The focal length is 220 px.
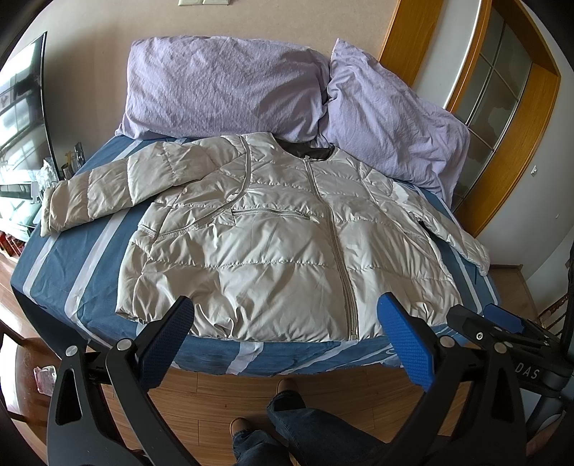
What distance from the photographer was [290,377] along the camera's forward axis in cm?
72.6

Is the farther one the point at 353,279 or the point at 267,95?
the point at 267,95

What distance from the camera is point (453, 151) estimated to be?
595mm

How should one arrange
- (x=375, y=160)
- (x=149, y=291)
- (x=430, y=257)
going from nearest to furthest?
(x=149, y=291)
(x=430, y=257)
(x=375, y=160)

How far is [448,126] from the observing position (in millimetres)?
566

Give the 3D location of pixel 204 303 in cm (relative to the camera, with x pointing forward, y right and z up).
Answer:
(21.3, -8.8, -7.3)

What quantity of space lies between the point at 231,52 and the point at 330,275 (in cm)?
62.4

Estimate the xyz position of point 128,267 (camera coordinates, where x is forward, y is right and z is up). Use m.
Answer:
(0.214, -0.192, -0.041)

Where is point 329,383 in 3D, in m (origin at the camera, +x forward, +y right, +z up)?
(0.732, 0.167, -0.600)

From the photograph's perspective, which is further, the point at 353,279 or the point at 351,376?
the point at 351,376

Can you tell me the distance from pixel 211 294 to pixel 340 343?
0.168 m

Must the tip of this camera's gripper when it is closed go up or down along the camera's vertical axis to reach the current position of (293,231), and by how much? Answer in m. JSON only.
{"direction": "up", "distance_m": 0.039}

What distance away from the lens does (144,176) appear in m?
0.328

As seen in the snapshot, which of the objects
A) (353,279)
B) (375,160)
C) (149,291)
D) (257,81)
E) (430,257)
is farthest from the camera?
(375,160)

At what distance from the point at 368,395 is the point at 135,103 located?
133.3cm

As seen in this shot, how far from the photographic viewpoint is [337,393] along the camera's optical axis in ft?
2.311

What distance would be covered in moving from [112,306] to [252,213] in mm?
239

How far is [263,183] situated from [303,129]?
270 millimetres

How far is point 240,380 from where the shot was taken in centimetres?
68.6

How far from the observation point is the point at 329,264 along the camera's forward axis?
27.6cm

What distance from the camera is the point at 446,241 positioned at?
42.5 centimetres

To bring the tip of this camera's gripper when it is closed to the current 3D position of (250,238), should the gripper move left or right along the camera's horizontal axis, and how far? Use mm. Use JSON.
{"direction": "left", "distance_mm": 47}

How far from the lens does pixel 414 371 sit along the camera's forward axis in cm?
6.3

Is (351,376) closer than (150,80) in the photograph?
No

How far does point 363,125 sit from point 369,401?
104.0 centimetres

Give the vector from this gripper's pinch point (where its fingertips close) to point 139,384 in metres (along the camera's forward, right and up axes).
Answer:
(-0.086, -0.046, -0.012)

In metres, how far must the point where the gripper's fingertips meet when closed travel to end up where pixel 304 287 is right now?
0.118
